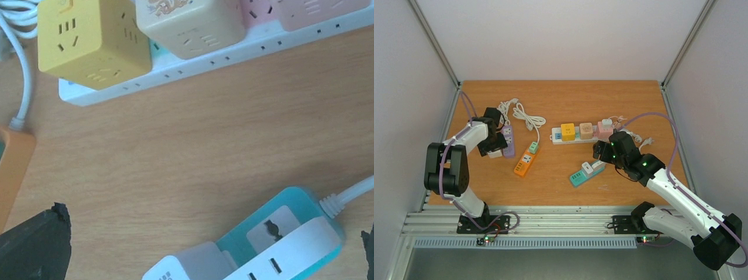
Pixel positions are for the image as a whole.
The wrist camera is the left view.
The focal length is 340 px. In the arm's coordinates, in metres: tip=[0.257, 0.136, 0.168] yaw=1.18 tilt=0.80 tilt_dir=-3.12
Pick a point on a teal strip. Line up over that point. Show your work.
Teal strip: pixel (288, 204)
Going straight down, the gripper lands at: (299, 214)
Error right in the picture ~ -0.006 m
Error up in the picture ~ 0.007 m
Picture right, in the arm's axes = (cos(yaw), sin(yaw)) = (cos(1.18), sin(1.18)) = (0.381, 0.925)
Picture up, in the arm's axes = (-sin(yaw), cos(yaw)) = (-0.925, 0.381)
Move = error right * picture right + error up * picture up = -0.006 * (0.381, 0.925) + 0.007 * (-0.925, 0.381) = (-0.009, -0.003) m
Target = tip + move = (0.257, 0.136) + (-0.009, -0.003) = (0.248, 0.133) m
Length of the move = sqrt((-0.009)**2 + (-0.003)**2) = 0.009 m
Lined up before moving (within 0.02 m)? 0.009 < 0.02, so yes
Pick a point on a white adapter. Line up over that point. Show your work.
White adapter: pixel (275, 273)
Going straight down, the gripper lands at: (299, 214)
Error right in the picture ~ -0.002 m
Error up in the picture ~ -0.024 m
Picture right, in the arm's axes = (cos(yaw), sin(yaw)) = (cos(1.18), sin(1.18)) = (0.381, 0.925)
Picture up, in the arm's axes = (-sin(yaw), cos(yaw)) = (-0.925, 0.381)
Move = error right * picture right + error up * picture up = -0.002 * (0.381, 0.925) + (-0.024) * (-0.925, 0.381) = (0.021, -0.011) m
Target = tip + move = (0.257, 0.136) + (0.021, -0.011) = (0.278, 0.125) m
Length of the move = sqrt(0.021**2 + (-0.011)**2) = 0.024 m
Lined up before moving (within 0.02 m)? 0.024 >= 0.02, so no
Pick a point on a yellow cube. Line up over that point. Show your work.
Yellow cube: pixel (89, 34)
Going straight down, the gripper lands at: (299, 214)
Error right in the picture ~ -0.121 m
Error up in the picture ~ 0.118 m
Picture right, in the arm's axes = (cos(yaw), sin(yaw)) = (cos(1.18), sin(1.18)) = (0.381, 0.925)
Picture up, in the arm's axes = (-sin(yaw), cos(yaw)) = (-0.925, 0.381)
Move = error right * picture right + error up * picture up = -0.121 * (0.381, 0.925) + 0.118 * (-0.925, 0.381) = (-0.155, -0.067) m
Target = tip + move = (0.257, 0.136) + (-0.155, -0.067) = (0.102, 0.069) m
Length of the move = sqrt((-0.155)**2 + (-0.067)**2) = 0.169 m
Lined up before moving (within 0.02 m)? 0.169 >= 0.02, so no
